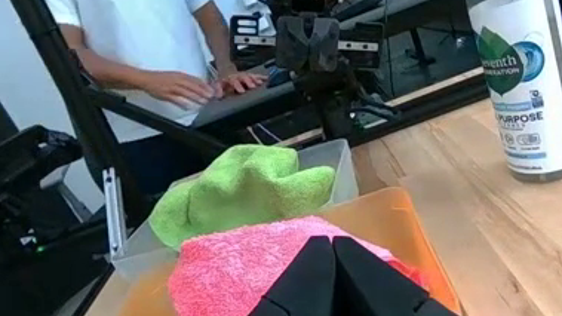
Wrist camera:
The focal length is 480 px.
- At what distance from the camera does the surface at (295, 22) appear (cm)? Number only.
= 55.6
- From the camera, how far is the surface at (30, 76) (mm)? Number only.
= 2619
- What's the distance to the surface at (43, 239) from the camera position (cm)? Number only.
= 89.6
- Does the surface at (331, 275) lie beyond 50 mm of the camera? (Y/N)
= Y.
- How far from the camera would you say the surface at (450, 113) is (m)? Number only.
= 0.744
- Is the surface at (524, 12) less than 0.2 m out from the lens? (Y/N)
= N.
